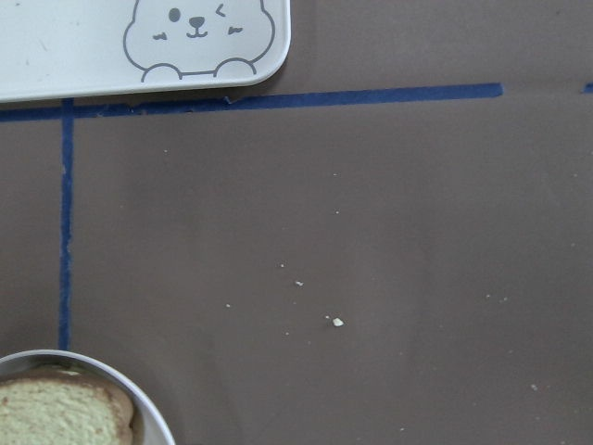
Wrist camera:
- What's the z-distance of the spot at pixel (76, 181) from the camera? No need to be exact.
- 13 inches
- Estimate how far from the lens the spot at pixel (529, 418) is. No need to be exact.
- 12 inches
- From this vantage point, how far off is the spot at pixel (399, 403)? No need to be exact.
- 12 inches
- In three-dimensional space, how far apart are the spot at pixel (371, 290) and the spot at pixel (353, 397)? No need to be exact.
- 3 inches
- Give the depth of the spot at pixel (454, 95) relative to the camera. No need to be exact.
- 12 inches
